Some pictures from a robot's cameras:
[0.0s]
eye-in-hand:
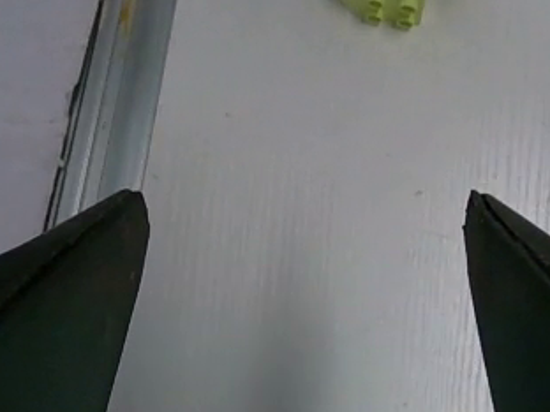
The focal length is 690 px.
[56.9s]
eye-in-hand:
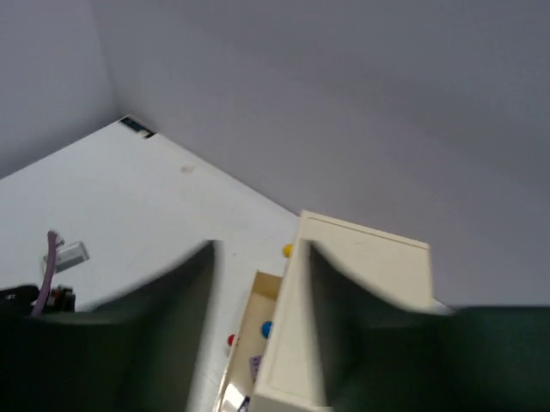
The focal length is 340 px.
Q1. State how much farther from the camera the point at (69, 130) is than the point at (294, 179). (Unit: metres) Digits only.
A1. 0.135

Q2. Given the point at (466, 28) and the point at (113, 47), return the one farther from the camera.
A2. point at (113, 47)

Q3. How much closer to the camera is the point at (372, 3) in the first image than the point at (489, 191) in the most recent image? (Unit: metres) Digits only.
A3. 0.146

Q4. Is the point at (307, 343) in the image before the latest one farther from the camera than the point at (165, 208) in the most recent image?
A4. no

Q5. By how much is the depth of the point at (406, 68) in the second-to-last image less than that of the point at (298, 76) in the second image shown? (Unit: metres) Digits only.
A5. 0.203

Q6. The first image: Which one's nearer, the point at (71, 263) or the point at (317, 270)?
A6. point at (71, 263)

